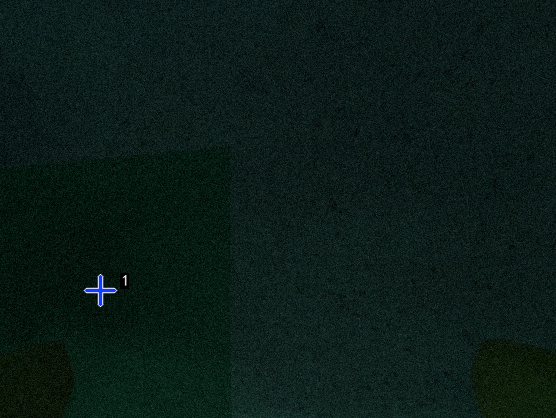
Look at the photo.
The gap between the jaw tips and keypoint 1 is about 14.3 cm.
